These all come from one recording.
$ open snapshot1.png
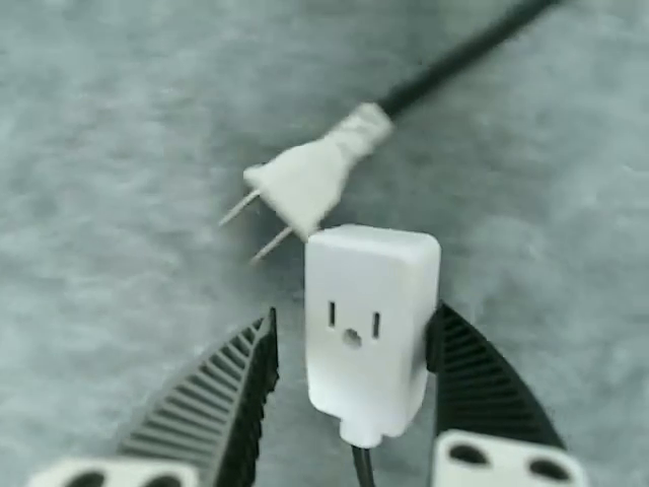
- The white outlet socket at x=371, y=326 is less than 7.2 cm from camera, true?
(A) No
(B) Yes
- A
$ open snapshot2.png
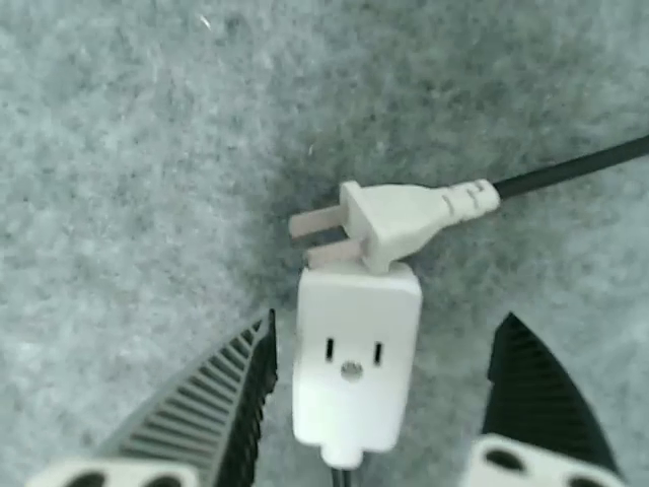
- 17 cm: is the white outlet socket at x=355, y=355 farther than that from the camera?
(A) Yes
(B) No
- B
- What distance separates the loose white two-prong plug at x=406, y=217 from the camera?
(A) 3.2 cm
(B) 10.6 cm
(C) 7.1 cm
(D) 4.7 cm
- B
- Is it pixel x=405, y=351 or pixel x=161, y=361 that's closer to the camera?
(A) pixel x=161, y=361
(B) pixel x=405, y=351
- B
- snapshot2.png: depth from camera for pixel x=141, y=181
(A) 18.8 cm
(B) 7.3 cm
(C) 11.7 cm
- C
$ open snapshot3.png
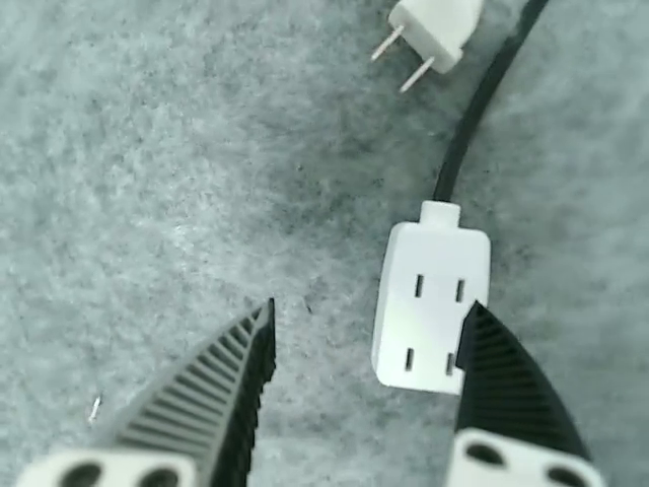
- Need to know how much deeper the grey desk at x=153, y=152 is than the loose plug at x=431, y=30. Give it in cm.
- 2.1 cm
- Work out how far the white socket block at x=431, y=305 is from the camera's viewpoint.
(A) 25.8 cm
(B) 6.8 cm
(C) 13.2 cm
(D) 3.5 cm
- C
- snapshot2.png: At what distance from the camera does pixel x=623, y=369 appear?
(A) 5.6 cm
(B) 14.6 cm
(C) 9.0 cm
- B
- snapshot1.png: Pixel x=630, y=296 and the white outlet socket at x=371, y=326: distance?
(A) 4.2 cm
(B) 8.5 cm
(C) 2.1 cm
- B
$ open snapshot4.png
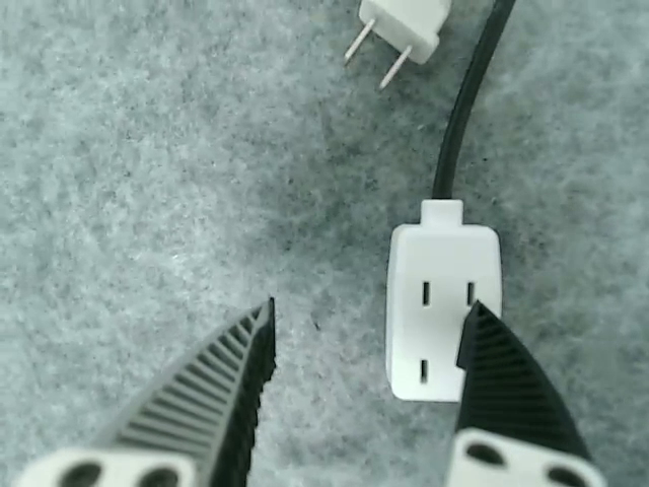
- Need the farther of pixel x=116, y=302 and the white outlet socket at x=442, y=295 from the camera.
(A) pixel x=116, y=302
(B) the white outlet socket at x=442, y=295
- A
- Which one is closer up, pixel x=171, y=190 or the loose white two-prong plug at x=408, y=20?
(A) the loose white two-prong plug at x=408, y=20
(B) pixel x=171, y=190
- A
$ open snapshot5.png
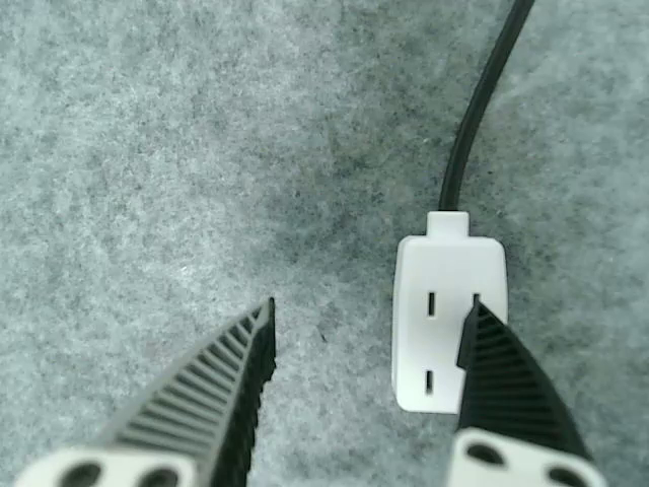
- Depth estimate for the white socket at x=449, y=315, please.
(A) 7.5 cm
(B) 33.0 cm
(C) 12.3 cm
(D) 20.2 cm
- C
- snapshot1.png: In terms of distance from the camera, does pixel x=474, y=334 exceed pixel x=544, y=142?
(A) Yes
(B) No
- B
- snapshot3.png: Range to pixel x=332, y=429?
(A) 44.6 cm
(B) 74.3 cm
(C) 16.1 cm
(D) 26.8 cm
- C
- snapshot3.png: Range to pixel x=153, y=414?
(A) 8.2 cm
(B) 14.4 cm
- A
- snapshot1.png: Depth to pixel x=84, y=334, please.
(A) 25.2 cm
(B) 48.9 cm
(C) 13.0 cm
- C
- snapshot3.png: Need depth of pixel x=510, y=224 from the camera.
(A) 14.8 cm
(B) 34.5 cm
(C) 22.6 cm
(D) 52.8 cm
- A
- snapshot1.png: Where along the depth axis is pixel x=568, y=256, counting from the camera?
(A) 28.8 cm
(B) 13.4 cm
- B
